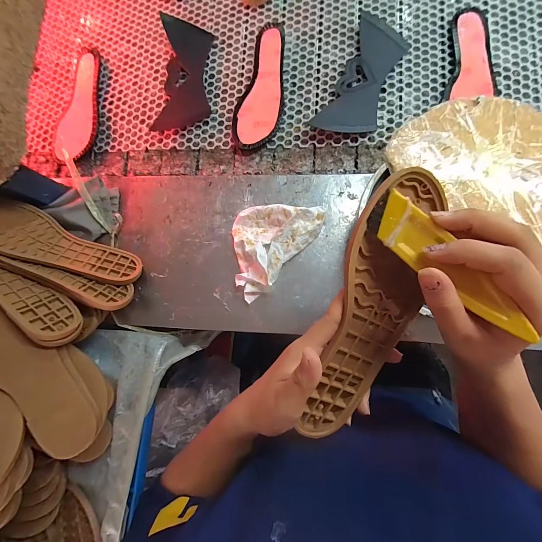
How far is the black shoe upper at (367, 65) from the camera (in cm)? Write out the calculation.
Edge pixels: (384, 21), (331, 132)
True size ≈ 19.9 cm
Size in pixels = √((384 - 331)² + (132 - 21)²) = 123 px
Focal length ≈ 270 px
Depth = focal length × true size / size in pixels = 270 × 19.9 / 123 = 43.7 cm
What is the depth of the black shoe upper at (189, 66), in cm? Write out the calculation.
Edge pixels: (172, 15), (163, 131)
True size ≈ 20.3 cm
Size in pixels = √((172 - 163)² + (131 - 15)²) = 116 px
Depth = focal length × true size / size in pixels = 270 × 20.3 / 116 = 47.2 cm
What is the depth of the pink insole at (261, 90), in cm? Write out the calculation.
Edge pixels: (280, 23), (242, 150)
True size ≈ 22.4 cm
Size in pixels = √((280 - 242)² + (150 - 23)²) = 133 px
Depth = focal length × true size / size in pixels = 270 × 22.4 / 133 = 45.5 cm
